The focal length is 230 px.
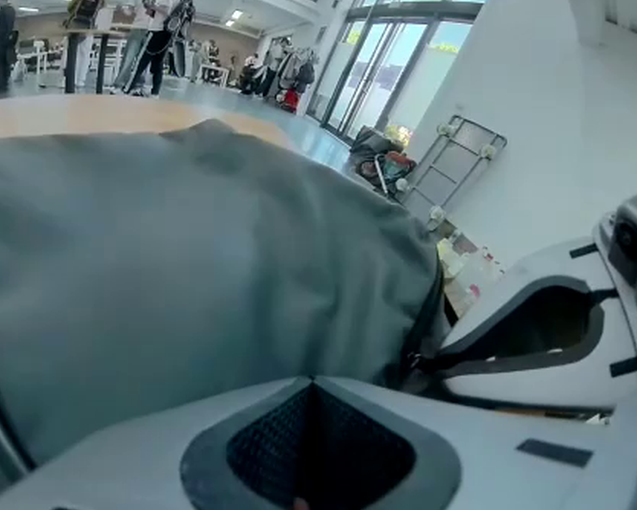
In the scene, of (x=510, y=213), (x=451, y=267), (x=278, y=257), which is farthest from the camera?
(x=451, y=267)

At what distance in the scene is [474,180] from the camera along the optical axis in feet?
6.099

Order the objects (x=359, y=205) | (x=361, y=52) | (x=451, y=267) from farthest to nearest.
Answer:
(x=361, y=52) > (x=451, y=267) > (x=359, y=205)

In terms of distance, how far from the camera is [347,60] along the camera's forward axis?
3838 mm

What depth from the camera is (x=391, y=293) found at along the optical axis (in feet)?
0.463

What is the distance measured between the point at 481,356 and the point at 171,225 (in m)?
0.200

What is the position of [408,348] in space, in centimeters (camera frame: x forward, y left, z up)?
(12.9, -5.5, -5.7)

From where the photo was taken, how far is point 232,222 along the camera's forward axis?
138 millimetres

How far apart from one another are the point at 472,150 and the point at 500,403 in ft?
8.047

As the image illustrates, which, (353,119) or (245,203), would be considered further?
(353,119)

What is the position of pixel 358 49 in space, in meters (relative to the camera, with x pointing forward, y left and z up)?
(3.578, -0.800, 3.977)

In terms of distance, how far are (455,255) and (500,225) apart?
0.486 meters

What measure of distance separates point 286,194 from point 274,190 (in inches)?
0.40

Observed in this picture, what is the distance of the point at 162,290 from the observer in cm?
10.0

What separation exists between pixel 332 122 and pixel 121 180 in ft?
16.254

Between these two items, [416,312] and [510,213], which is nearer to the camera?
[416,312]

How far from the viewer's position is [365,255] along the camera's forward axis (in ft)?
0.499

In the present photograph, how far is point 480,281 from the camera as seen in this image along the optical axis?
5.966 feet

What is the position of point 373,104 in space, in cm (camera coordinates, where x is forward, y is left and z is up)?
(342.8, -93.3, 252.2)

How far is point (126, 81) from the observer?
170.3 centimetres

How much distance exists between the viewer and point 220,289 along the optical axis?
11.3cm

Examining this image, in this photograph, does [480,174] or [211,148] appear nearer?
[211,148]

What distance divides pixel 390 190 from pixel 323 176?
241.7cm
